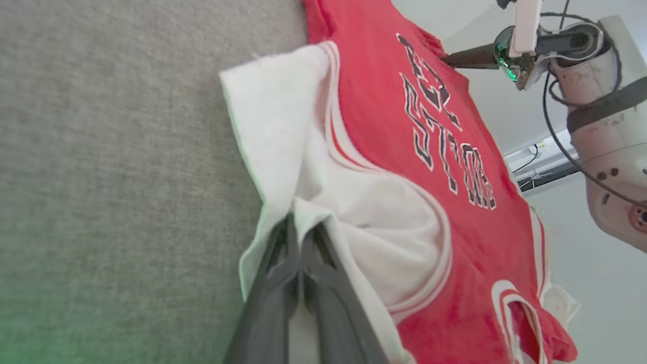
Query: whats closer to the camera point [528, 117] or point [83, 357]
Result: point [83, 357]
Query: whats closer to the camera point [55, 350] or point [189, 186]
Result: point [55, 350]
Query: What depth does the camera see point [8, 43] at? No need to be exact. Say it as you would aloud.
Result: six centimetres
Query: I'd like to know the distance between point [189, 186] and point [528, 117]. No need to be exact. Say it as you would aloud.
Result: one hundred forty-one centimetres
